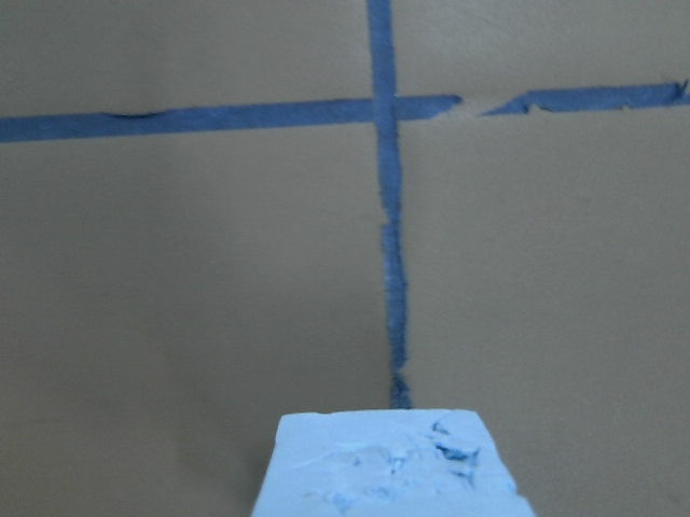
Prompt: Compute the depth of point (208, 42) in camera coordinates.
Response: About 20.5cm from the camera.

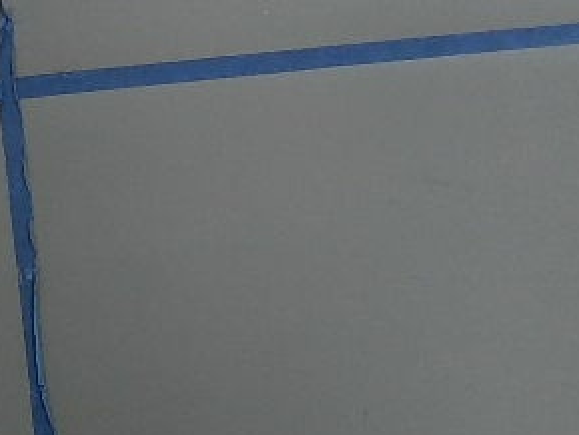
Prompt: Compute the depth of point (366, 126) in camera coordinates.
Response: About 43.5cm from the camera.

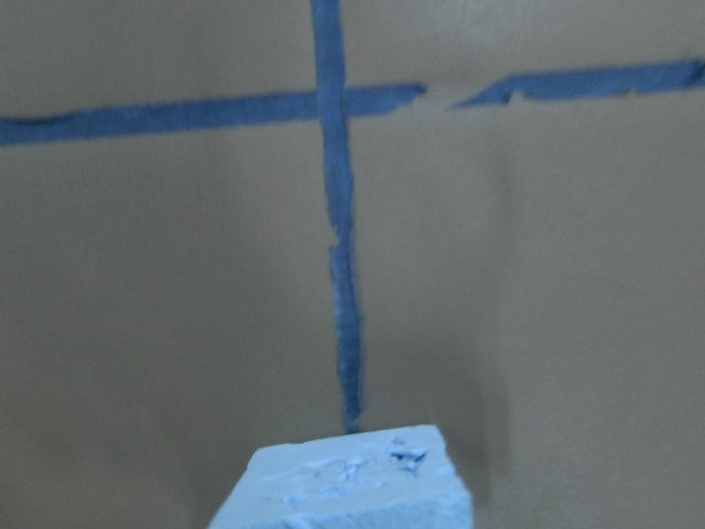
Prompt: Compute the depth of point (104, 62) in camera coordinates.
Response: About 17.6cm from the camera.

